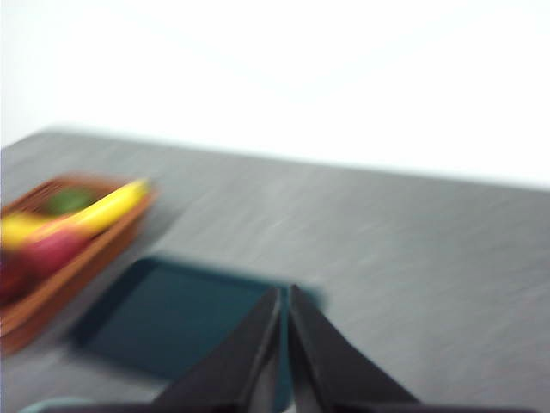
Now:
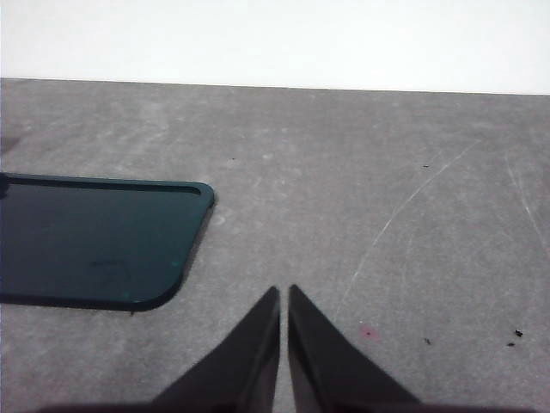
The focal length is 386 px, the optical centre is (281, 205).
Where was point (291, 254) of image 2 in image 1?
hidden
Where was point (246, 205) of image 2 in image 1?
[348, 317]
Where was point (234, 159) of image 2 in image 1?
[340, 260]
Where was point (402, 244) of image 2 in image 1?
[484, 387]
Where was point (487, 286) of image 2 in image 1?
out of view
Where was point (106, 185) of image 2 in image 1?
[239, 280]
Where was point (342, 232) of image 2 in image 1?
[431, 364]
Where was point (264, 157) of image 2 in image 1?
[365, 260]
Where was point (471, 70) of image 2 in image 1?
out of view
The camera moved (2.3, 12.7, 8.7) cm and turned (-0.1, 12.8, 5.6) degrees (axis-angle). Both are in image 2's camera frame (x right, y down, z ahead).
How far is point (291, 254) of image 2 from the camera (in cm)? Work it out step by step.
In image 1: hidden, so can't triangulate
Depth by eye ≈ 31.6 cm
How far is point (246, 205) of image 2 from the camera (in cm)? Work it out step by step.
In image 1: (348, 317)
Lens distortion: small
Without the rotation = (348, 317) rotated by (0.1, -12.8, -5.6) degrees = (272, 312)
Parallax in y = 312 − 205 = 107 px
Pixels from centre = 312 − 205 = 107 px
Depth = (focal length × move down − pixels from centre × move ahead) ÷ parallax = (386 × 12.7 − 107 × 8.7) ÷ 107 = (4902.2 − 930.9) ÷ 107 = 3971.3 ÷ 107 = 37.1 cm
